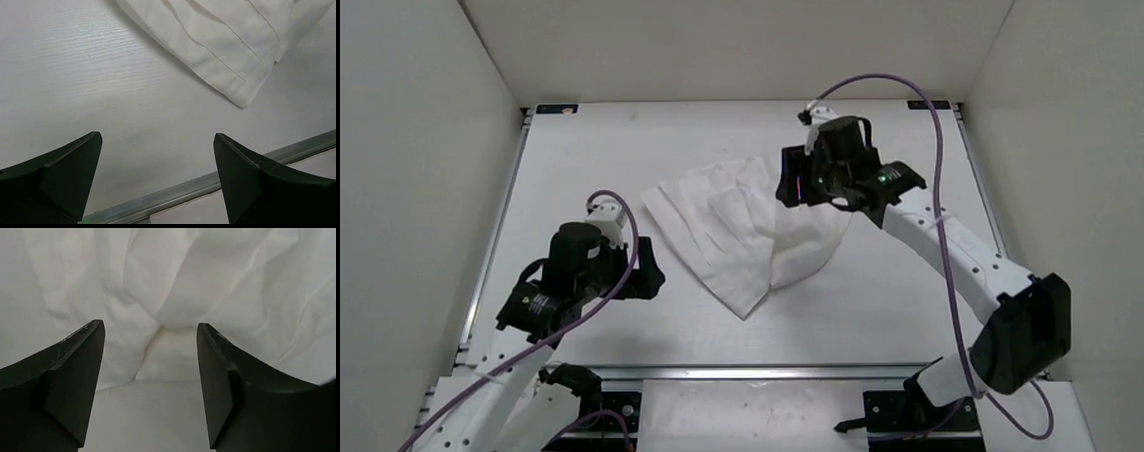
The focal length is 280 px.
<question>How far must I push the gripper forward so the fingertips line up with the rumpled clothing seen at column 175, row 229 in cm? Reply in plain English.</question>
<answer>About 19.8 cm, forward only.</answer>
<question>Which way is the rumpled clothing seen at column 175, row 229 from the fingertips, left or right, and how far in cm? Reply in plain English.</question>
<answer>Estimate: 2.2 cm to the right.</answer>
